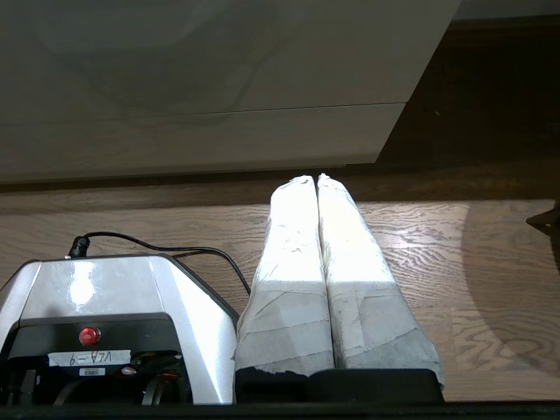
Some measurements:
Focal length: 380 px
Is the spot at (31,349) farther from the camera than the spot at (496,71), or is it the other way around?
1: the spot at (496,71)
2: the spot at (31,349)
1
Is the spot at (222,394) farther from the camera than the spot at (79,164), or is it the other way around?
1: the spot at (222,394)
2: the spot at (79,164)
2
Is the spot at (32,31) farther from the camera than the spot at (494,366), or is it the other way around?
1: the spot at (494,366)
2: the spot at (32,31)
1
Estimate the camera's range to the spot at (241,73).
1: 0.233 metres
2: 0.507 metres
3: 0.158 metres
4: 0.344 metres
2
